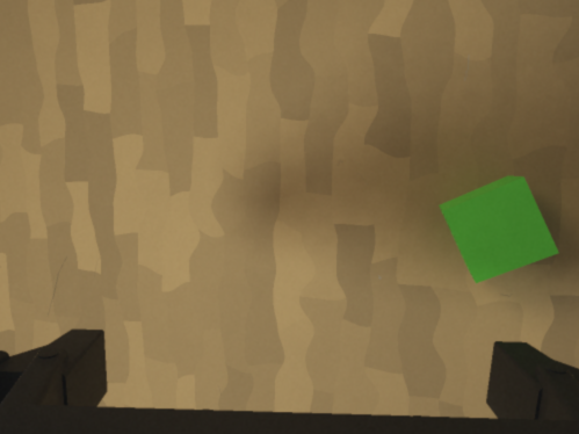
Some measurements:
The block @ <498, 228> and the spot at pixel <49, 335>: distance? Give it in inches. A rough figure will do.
about 9 inches
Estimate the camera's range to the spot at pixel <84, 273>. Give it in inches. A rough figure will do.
about 10 inches
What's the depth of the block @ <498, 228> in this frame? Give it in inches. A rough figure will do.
about 7 inches
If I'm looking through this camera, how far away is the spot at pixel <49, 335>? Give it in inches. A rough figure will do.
about 10 inches
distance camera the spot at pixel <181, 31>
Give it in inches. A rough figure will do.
about 9 inches
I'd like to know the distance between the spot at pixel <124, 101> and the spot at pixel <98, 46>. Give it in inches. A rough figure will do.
about 1 inch
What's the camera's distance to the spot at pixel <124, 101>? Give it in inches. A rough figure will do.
about 9 inches
